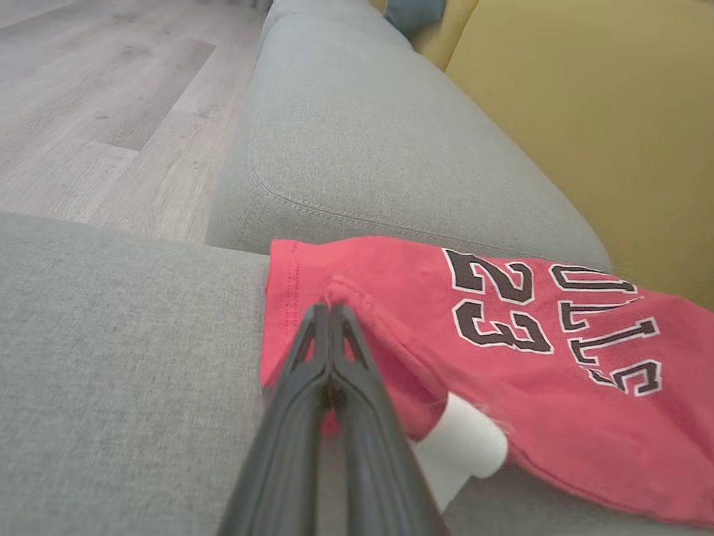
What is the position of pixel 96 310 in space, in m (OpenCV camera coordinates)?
(-0.135, 0.022, 0.176)

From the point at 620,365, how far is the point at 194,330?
288mm

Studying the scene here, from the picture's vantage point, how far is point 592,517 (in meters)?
0.173

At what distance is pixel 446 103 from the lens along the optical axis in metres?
0.794

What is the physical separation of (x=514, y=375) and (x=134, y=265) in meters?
0.243

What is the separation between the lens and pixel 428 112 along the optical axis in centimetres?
67.2

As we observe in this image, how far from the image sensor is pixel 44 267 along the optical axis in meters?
0.188

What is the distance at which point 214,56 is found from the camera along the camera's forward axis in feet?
5.566

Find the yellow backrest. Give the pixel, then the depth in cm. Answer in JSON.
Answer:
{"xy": [632, 135], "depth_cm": 61.7}

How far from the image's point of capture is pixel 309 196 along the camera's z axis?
397 mm

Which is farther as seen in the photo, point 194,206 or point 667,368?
point 194,206

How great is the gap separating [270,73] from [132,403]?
67.2 centimetres

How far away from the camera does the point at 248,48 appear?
1.976 m

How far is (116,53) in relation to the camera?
4.465 feet

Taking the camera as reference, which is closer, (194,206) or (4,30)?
(194,206)

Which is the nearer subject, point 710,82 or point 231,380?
point 231,380

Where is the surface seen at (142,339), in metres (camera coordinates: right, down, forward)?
(-0.107, 0.035, 0.172)

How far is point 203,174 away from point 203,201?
0.421 feet
